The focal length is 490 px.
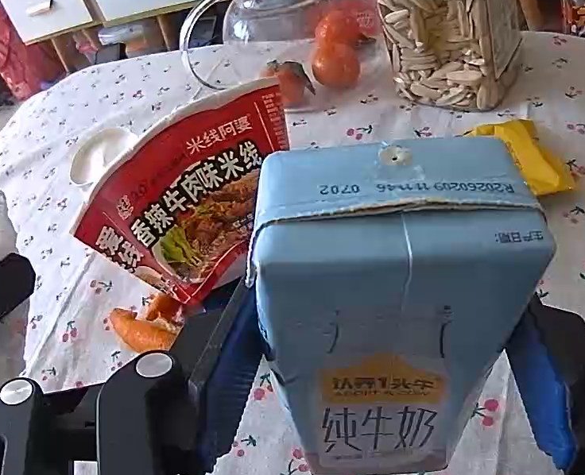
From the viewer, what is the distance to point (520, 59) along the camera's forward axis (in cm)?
32.8

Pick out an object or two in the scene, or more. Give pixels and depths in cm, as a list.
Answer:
- blue milk carton [396, 307]: 8.5 cm

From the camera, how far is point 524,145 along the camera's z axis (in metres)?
0.268

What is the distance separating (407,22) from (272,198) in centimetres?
26.1

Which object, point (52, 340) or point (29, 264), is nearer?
point (29, 264)

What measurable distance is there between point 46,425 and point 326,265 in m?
0.059

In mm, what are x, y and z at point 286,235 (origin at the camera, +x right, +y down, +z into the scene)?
(-1, 0, 83)

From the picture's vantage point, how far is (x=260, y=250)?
0.272 feet

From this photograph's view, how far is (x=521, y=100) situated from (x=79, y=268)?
352mm

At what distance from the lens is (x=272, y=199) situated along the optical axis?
0.285 ft

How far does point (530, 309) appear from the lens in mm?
92

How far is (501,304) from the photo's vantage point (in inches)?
3.25

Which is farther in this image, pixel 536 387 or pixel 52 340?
pixel 52 340

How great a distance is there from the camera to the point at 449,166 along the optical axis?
0.284 ft

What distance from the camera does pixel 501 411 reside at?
0.202 m

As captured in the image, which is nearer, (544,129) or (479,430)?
(479,430)

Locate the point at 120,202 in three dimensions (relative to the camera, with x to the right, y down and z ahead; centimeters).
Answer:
(-9.4, -1.6, 25.5)

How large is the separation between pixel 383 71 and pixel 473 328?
0.335 metres
